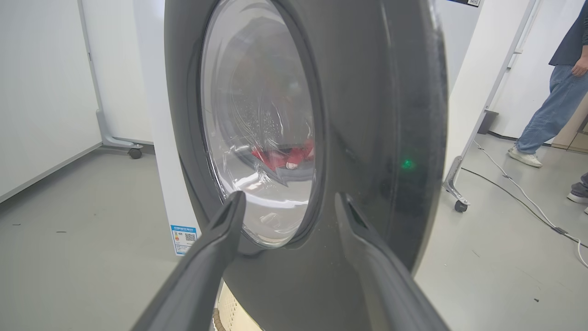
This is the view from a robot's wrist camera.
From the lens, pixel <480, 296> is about 62.6 cm away.
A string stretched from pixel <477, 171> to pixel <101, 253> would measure 203.7 cm.
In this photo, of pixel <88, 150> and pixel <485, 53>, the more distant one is pixel <88, 150>.
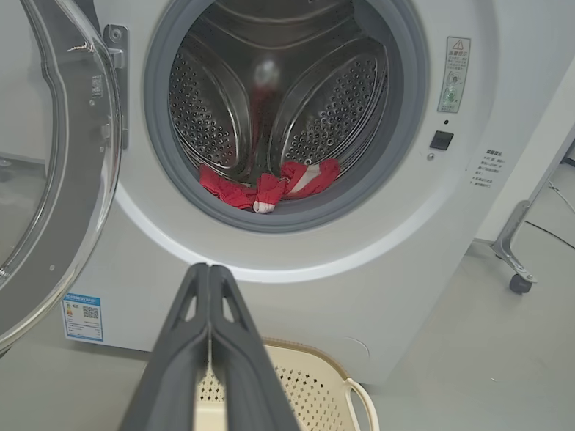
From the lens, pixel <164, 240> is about 48.2 cm away.
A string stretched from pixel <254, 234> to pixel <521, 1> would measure 37.6 cm.
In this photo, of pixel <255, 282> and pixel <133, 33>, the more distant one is pixel <255, 282>.
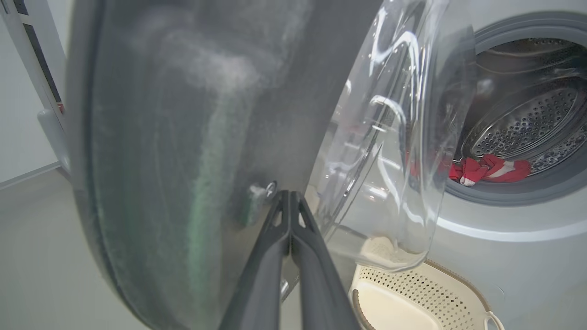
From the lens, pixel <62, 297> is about 42.1 cm away.
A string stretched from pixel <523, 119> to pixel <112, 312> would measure 85.2 cm.
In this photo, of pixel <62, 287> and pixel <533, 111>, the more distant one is pixel <62, 287>.
